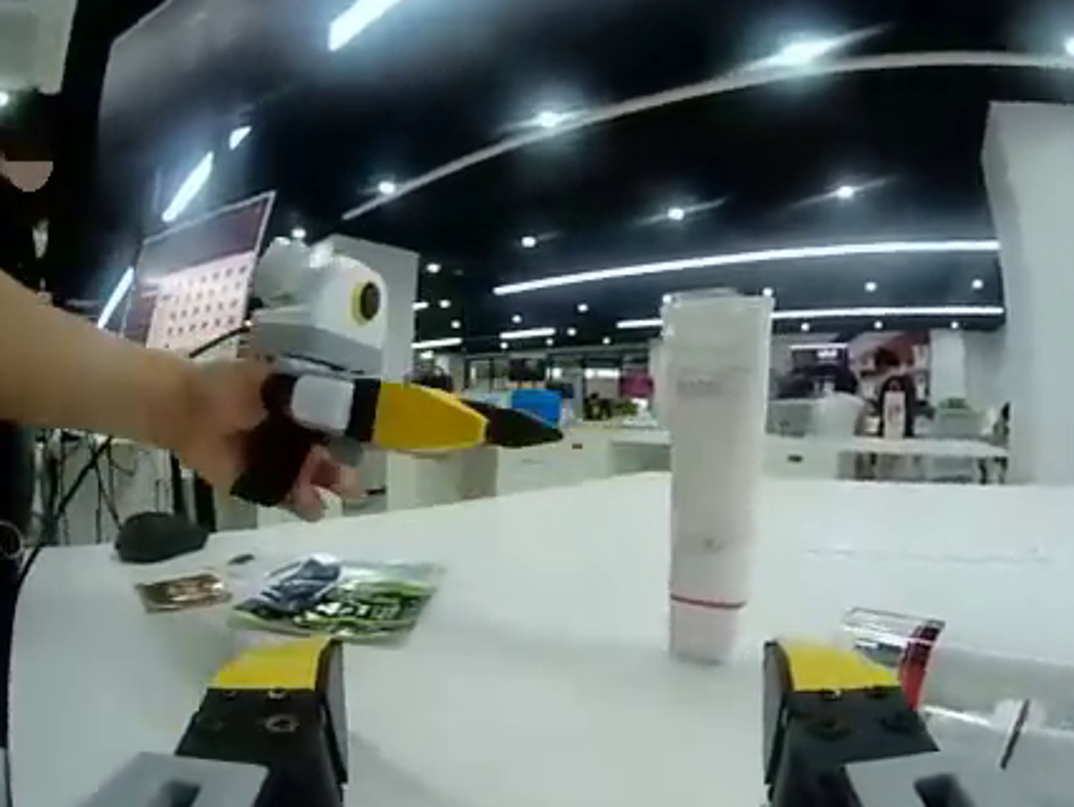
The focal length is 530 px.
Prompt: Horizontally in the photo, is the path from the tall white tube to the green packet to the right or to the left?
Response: left

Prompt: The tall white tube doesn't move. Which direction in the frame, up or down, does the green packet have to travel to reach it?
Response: up

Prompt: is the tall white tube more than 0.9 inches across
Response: yes

